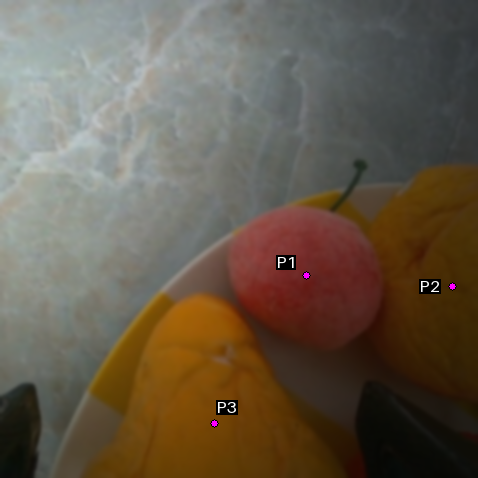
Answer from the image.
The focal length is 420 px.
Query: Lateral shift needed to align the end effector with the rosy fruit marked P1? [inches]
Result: right: 1.0 inches
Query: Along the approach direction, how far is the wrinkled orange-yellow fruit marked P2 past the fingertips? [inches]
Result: 0.5 inches
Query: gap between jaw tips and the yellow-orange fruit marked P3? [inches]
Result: 0.6 inches
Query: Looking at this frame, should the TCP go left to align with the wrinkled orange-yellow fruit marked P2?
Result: nope
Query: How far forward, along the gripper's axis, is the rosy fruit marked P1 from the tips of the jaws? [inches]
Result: 0.7 inches
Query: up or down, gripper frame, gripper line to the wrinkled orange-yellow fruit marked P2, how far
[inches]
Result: up: 1.0 inches
